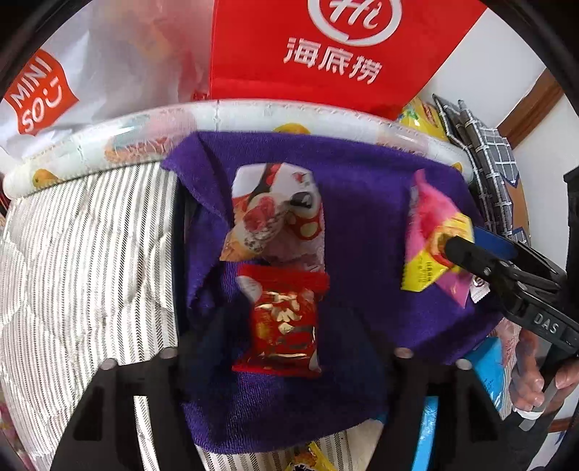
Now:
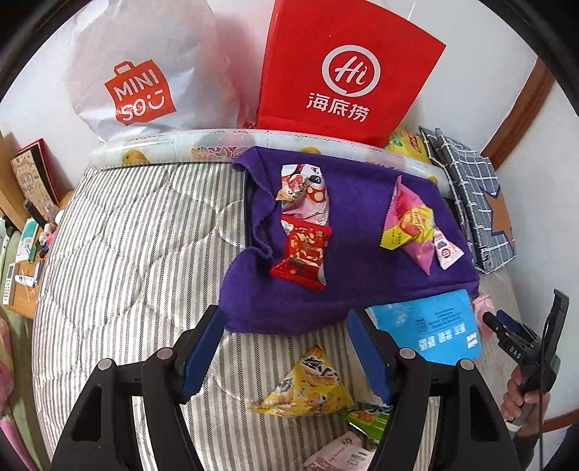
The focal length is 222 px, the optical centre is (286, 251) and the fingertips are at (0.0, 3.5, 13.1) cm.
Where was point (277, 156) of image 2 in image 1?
[235, 144]
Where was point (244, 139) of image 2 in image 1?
[178, 122]
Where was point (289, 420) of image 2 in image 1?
out of view
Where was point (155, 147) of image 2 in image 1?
[60, 160]
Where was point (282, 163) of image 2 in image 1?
[240, 163]
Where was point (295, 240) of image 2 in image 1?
[267, 323]
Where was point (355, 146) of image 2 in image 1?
[362, 119]
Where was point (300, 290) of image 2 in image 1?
[283, 387]
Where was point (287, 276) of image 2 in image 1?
[260, 371]
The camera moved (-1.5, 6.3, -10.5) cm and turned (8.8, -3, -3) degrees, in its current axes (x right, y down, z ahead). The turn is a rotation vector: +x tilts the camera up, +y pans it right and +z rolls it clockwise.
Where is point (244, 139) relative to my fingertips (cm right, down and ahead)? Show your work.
In image 1: (178, 122)
Lens distortion: too large to triangulate
Estimated depth ~ 25.5 cm
Right of the camera ~ -5.4 cm
Down from the camera ~ -14.2 cm
From the fingertips = (right, down, depth) - fingertips = (-5.4, -14.2, 25.5) - (0.0, 3.5, 13.1) = (-5.4, -17.7, 12.4) cm
If I closed now, would that point be between the fingertips? no
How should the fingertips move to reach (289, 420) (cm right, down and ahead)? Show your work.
In image 1: out of view, so can't triangulate
Estimated depth ~ 15.5 cm
Right of the camera ~ 0.3 cm
Down from the camera ~ 15.1 cm
From the fingertips = (right, down, depth) - fingertips = (0.3, 15.1, 15.5) - (0.0, 3.5, 13.1) = (0.3, 11.6, 2.4) cm
If I closed now, would that point be between the fingertips? no
